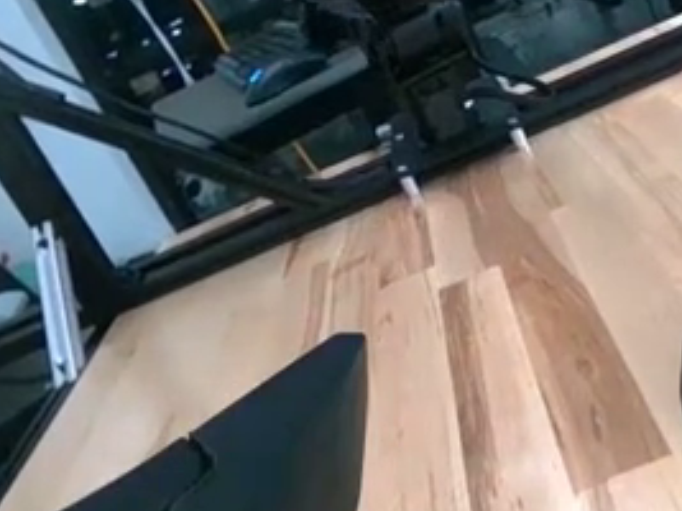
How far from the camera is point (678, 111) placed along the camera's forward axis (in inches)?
24.87

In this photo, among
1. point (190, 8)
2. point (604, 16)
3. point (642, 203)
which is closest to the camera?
point (642, 203)

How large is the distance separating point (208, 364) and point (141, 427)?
0.07m

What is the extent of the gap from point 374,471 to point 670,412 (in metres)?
0.15

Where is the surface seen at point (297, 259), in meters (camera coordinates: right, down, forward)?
(-0.034, 0.003, 0.730)

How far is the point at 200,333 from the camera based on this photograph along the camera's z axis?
2.248 ft

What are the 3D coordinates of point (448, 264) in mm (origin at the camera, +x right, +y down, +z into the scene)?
(76, 6, 582)

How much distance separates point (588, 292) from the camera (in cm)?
46.5

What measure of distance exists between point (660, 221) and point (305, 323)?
257 millimetres

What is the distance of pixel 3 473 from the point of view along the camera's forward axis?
62.5cm

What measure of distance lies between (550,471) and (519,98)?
484 mm

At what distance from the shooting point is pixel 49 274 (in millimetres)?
757

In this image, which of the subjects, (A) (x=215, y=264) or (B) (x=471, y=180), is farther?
(A) (x=215, y=264)

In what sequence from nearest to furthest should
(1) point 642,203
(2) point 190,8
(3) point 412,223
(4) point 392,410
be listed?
(4) point 392,410
(1) point 642,203
(3) point 412,223
(2) point 190,8

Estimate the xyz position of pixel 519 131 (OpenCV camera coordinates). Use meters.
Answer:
(0.160, -0.110, 0.726)

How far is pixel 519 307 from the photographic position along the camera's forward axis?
0.49 m

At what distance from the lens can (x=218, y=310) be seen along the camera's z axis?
0.71 metres

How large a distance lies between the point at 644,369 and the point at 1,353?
656mm

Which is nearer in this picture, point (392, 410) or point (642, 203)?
point (392, 410)

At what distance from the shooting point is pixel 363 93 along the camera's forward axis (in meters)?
1.11

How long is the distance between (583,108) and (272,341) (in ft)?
1.14

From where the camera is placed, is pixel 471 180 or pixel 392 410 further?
pixel 471 180

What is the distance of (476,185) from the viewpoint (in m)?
0.69
